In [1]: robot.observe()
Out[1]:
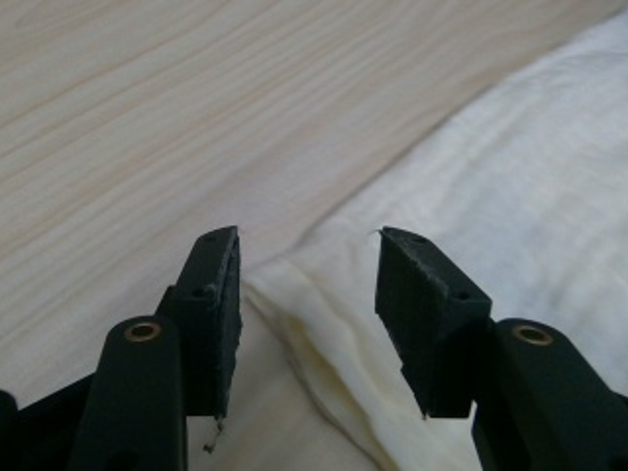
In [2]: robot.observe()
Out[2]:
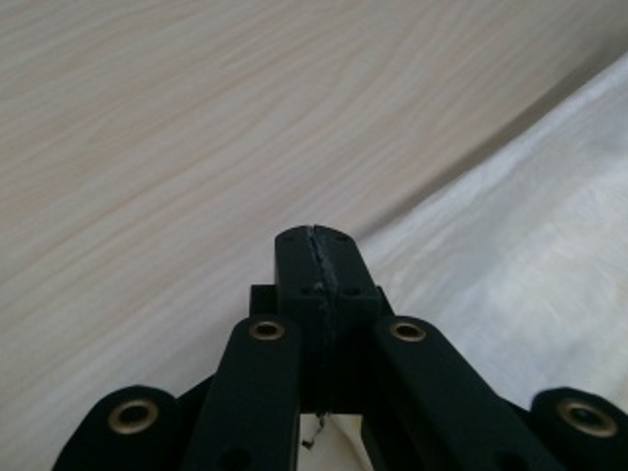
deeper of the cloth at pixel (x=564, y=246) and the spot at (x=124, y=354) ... the cloth at pixel (x=564, y=246)
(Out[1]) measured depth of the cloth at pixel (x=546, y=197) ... 18.3 cm
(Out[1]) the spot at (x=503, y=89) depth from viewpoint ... 20.6 cm
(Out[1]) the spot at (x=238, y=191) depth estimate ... 16.4 cm
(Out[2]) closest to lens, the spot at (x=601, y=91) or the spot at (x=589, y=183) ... the spot at (x=589, y=183)
